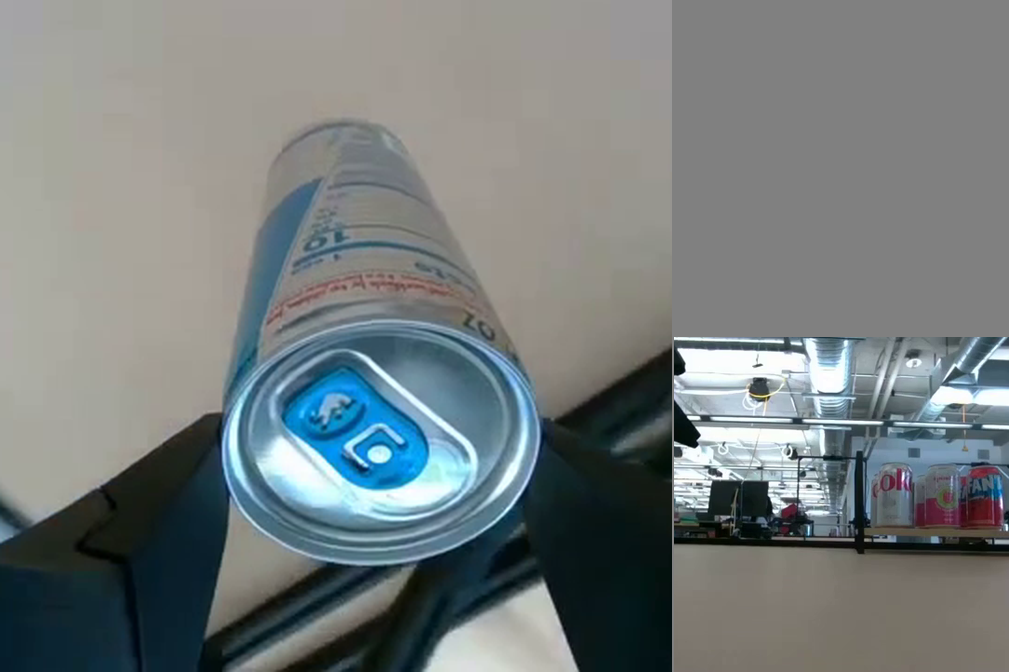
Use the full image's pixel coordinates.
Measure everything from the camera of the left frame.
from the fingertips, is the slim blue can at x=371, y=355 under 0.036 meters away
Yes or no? yes
